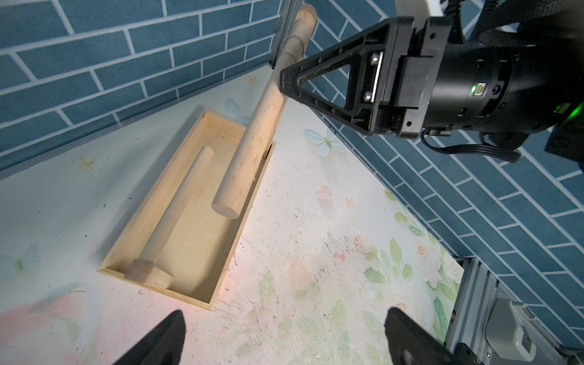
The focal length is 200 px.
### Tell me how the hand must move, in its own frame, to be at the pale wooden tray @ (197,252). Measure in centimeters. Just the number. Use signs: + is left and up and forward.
[14.0, -13.7, 19.2]

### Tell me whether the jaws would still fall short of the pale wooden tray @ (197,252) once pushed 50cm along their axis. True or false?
false

